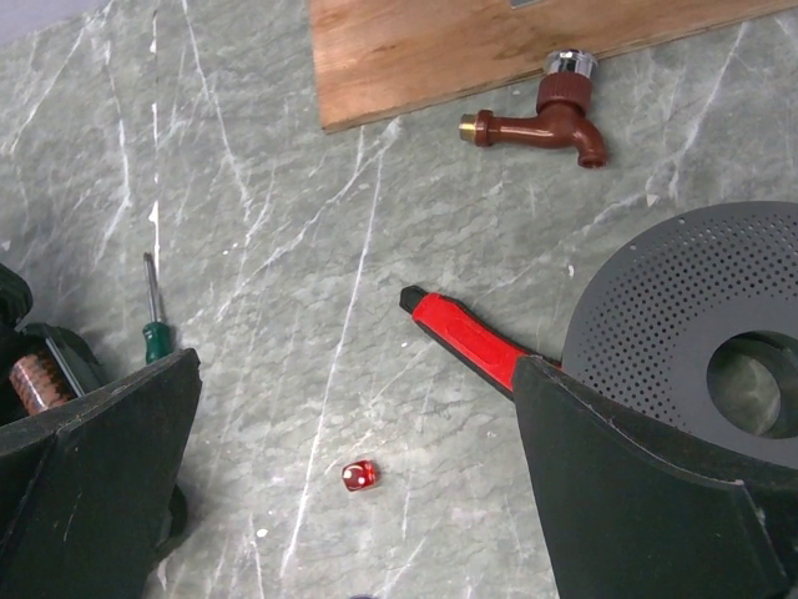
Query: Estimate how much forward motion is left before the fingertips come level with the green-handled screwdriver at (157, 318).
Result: Estimated 20.4 cm.
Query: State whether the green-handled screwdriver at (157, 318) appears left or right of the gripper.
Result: I'd say left.
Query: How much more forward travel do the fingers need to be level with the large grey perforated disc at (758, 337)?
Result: The large grey perforated disc at (758, 337): 9.4 cm.
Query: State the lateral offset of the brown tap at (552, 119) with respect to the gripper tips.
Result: Approximately 13.3 cm right.
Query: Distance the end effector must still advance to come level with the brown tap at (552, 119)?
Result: 26.6 cm.
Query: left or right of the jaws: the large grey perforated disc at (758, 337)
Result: Hmm, right.
